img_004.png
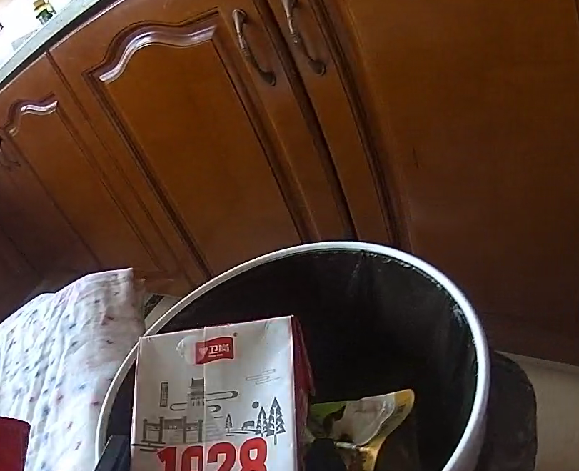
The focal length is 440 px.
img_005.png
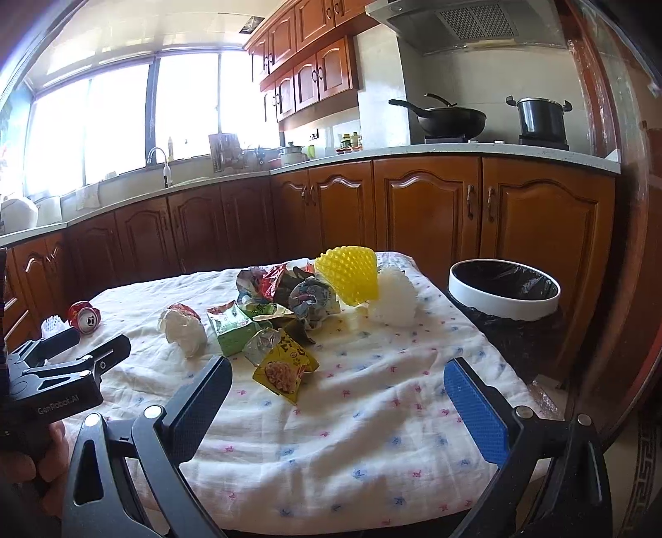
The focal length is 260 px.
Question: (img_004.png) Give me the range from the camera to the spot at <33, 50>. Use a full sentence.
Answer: The spot at <33, 50> lies at roughly 699mm from the camera.

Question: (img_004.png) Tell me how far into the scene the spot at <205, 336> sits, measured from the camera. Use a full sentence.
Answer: The spot at <205, 336> is at a depth of 118mm.

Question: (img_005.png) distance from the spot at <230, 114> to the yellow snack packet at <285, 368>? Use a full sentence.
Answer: The spot at <230, 114> and the yellow snack packet at <285, 368> are 2448mm apart.

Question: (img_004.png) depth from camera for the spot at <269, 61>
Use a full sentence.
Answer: The estimated depth of the spot at <269, 61> from the camera is 552mm.

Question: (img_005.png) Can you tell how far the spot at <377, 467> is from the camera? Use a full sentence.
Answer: The camera sees the spot at <377, 467> at a depth of 143mm.

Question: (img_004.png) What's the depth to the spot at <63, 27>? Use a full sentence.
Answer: The spot at <63, 27> lies at roughly 633mm from the camera.

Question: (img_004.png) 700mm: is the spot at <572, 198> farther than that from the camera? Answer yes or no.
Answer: No

